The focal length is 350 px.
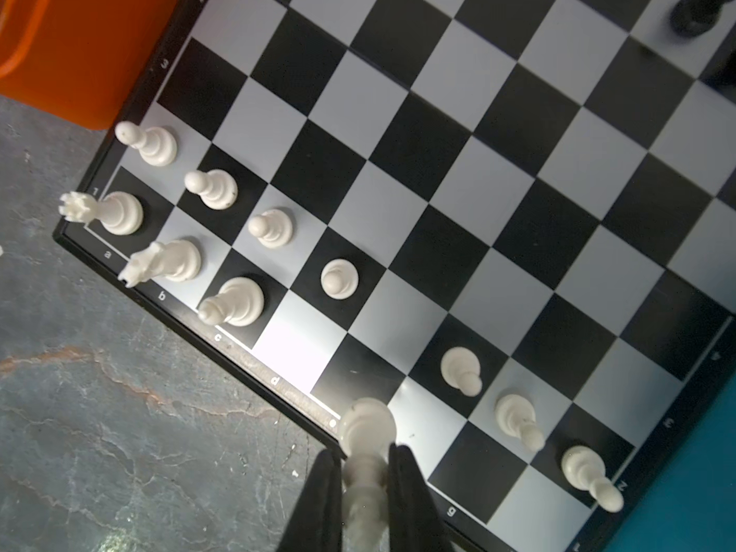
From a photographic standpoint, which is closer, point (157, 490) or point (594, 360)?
point (594, 360)

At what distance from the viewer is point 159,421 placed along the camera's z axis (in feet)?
0.598

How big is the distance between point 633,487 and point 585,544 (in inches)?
1.22

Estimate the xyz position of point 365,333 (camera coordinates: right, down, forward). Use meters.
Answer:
(-0.001, 0.023, 0.155)

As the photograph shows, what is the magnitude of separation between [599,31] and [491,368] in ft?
0.450

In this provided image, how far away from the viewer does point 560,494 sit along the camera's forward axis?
0.155 metres

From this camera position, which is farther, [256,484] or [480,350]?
[256,484]

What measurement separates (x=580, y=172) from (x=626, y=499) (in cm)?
13.1

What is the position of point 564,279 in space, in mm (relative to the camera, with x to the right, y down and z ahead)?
(82, 1, 148)

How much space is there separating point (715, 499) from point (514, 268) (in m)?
0.105

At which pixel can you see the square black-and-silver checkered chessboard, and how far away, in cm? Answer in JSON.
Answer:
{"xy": [468, 170], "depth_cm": 14.8}

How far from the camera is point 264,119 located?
0.152 metres

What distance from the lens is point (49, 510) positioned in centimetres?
19.0

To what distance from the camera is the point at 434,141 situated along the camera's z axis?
148 mm

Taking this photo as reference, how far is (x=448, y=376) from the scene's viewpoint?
0.148 metres

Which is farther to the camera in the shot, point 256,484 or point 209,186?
point 256,484

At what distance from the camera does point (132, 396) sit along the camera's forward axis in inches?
7.17

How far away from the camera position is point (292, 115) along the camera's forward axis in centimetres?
15.1
